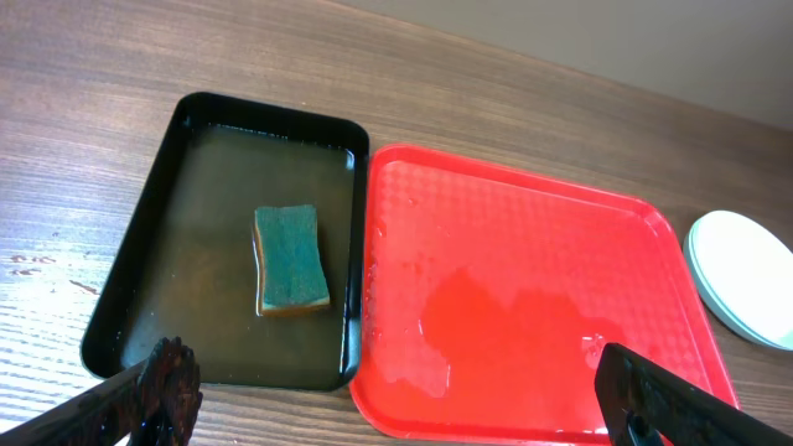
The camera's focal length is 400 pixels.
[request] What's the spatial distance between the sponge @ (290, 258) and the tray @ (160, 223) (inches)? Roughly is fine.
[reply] 5 inches
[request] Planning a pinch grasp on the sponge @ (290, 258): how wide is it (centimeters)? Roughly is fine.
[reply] 5 centimeters
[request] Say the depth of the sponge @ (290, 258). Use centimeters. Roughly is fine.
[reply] 34 centimeters
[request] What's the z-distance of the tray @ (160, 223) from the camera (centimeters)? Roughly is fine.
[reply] 35 centimeters
